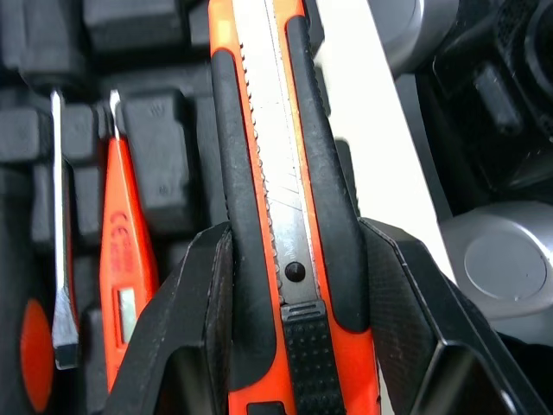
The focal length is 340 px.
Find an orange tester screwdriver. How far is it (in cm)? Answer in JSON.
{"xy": [130, 281], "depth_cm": 10.2}
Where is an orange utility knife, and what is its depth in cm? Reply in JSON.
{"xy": [302, 352], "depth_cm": 8.4}
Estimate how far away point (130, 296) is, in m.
0.10
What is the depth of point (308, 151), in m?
0.10
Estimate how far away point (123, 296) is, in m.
0.10
